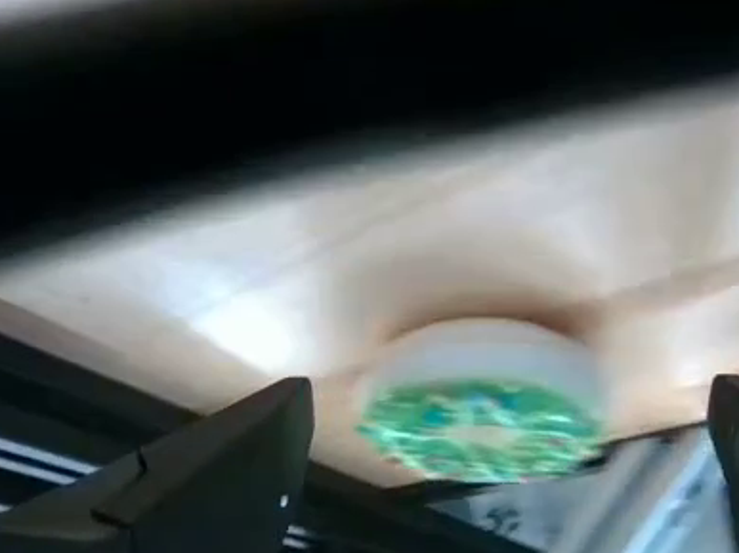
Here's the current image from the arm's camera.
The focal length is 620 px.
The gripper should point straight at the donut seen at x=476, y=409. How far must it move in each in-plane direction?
Needs 0.7 cm left and 0.7 cm down to point at the donut seen at x=476, y=409.

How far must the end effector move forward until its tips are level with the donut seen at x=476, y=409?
1.3 cm forward.

